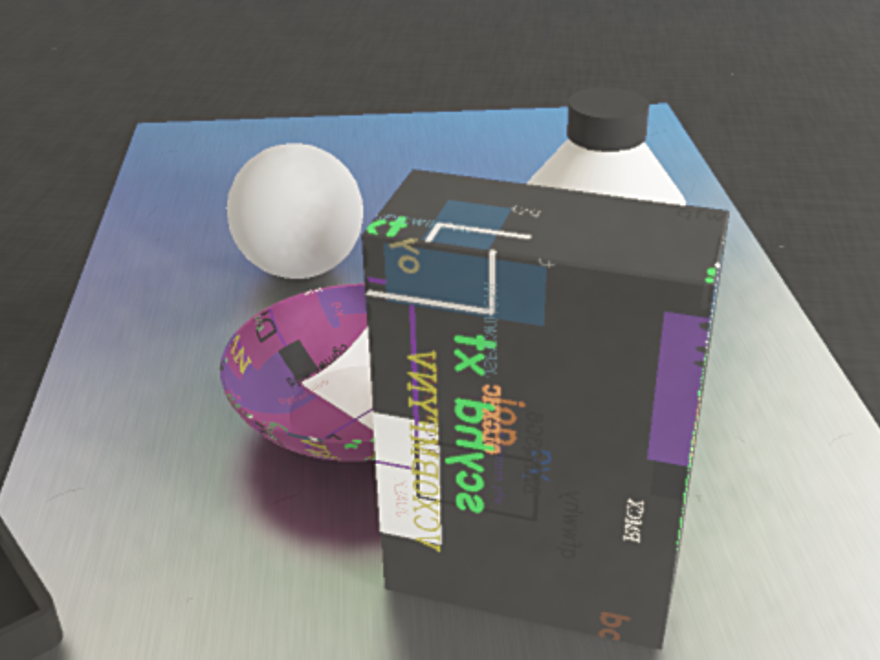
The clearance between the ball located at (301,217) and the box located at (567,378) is 15.8cm.
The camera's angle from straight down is 56°.
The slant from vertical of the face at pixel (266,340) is 34°.
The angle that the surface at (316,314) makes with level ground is 58°.
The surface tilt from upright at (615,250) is 90°.
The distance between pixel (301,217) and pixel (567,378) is 24.0cm.
